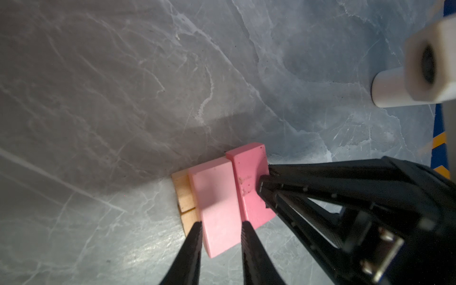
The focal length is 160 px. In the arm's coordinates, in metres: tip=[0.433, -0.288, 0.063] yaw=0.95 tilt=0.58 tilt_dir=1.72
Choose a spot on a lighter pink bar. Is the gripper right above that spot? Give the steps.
Lighter pink bar: pixel (214, 192)
Spot straight below the gripper: (210, 217)
Offset right in the picture ≈ 0.003 m
Offset up in the picture ≈ 0.016 m
Picture right, in the arm's axes = (cos(yaw), sin(yaw)) = (cos(0.95), sin(0.95)) = (0.582, 0.813)
Picture up, in the arm's axes = (-sin(yaw), cos(yaw)) = (-0.813, 0.582)
Move = offset right × picture right + offset up × picture up = 0.003 × (0.582, 0.813) + 0.016 × (-0.813, 0.582) = (-0.011, 0.012) m
New position = tip + move = (0.433, -0.288) + (-0.011, 0.012) = (0.422, -0.276) m
Distance to move = √((-0.011)² + 0.012²) = 0.016 m
Lined up (within 0.02 m)? 0.016 < 0.02, so yes
